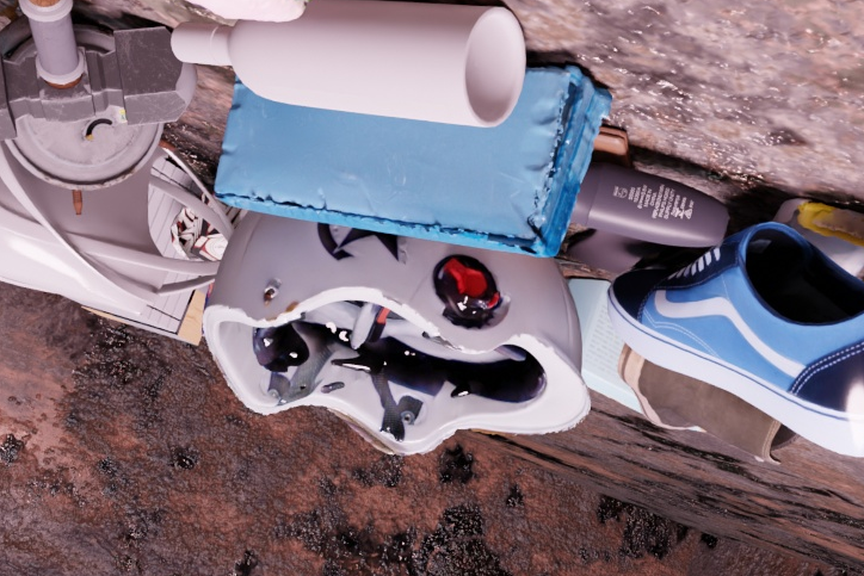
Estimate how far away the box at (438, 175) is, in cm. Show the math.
Edges: (226, 119), (589, 167)
Physical size ≈ 19.1 cm
Size in pixels = sqrt((589 - 226)^2 + (167 - 119)^2) = 366 px
Focal length ≈ 1100 px
Distance = focal length * physical size / size in pixels = 1100 * 19.1 / 366 = 57.4 cm
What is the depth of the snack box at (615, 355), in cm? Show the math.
Edges: (569, 279), (664, 425)
Physical size ≈ 14.6 cm
Size in pixels = sqrt((664 - 569)^2 + (425 - 279)^2) = 174 px
Distance = focal length * physical size / size in pixels = 1100 * 14.6 / 174 = 92.3 cm
